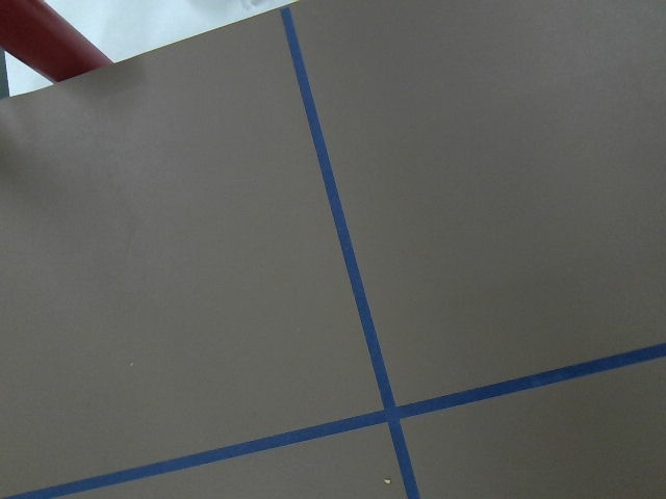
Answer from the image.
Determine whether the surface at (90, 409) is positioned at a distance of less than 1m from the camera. yes
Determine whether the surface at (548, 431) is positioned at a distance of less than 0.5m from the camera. yes
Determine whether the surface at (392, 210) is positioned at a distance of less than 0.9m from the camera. yes
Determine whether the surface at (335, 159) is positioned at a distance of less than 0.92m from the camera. yes
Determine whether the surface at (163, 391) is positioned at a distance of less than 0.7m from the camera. yes
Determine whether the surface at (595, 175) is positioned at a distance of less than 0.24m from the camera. no
